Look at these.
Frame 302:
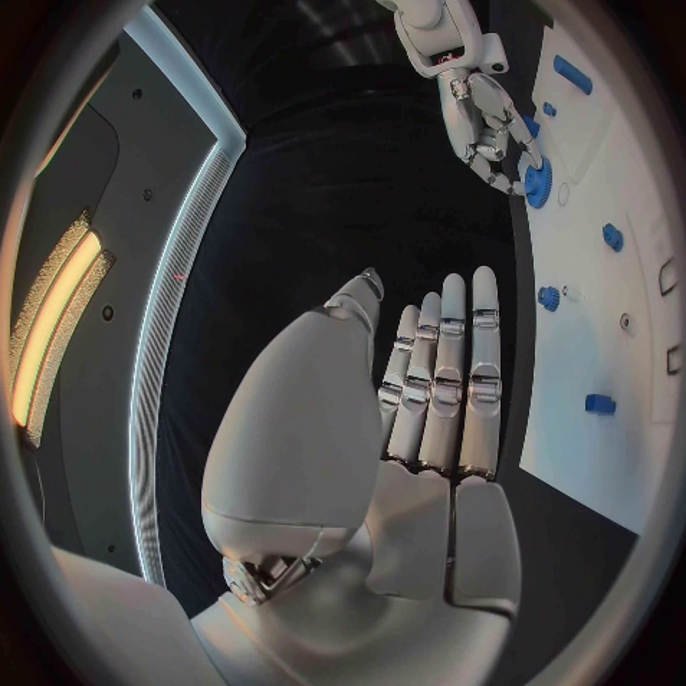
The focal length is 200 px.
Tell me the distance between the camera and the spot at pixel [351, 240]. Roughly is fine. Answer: Around 643 millimetres
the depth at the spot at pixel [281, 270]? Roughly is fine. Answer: Around 728 millimetres
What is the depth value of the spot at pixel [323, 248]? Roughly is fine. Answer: Around 680 millimetres
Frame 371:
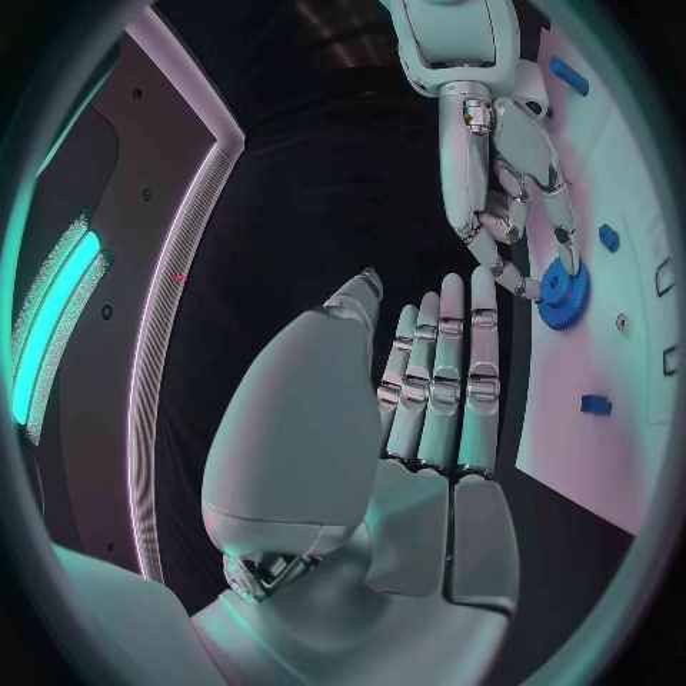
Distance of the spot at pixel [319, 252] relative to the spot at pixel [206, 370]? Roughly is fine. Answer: Around 677 millimetres
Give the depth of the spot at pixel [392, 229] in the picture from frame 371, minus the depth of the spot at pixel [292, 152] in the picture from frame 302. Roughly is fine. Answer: -276 millimetres
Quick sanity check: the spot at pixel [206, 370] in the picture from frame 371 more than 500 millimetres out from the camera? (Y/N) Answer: Y
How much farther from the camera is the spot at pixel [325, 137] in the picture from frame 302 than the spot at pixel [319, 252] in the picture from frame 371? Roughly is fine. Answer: 135 millimetres
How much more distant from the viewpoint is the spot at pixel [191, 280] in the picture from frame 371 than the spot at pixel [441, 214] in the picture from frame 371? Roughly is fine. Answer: Around 413 millimetres
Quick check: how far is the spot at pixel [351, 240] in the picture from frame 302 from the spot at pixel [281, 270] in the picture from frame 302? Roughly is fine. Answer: Around 292 millimetres
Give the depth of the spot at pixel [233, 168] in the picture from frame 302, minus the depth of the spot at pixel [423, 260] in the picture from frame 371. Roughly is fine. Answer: 575 millimetres
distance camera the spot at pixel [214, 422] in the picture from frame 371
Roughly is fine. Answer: Around 707 millimetres
